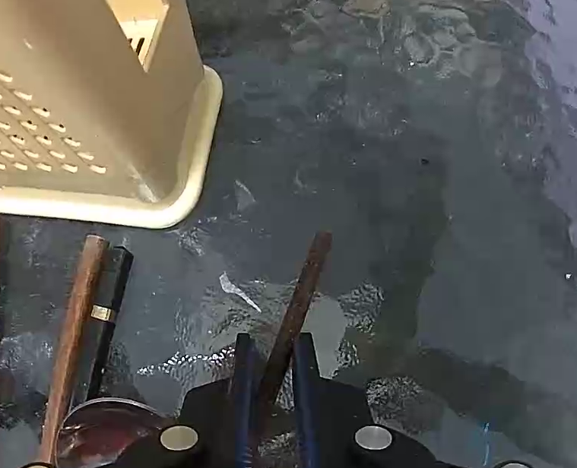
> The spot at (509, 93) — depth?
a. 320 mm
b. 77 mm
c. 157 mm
c
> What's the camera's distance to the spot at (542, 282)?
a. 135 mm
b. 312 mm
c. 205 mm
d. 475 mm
a
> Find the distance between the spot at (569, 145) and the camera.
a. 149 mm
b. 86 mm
a
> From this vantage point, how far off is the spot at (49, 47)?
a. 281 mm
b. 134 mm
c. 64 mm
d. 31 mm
c
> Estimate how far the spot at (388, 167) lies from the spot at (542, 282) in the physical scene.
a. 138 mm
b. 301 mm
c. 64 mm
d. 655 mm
c
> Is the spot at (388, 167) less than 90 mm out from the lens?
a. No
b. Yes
a
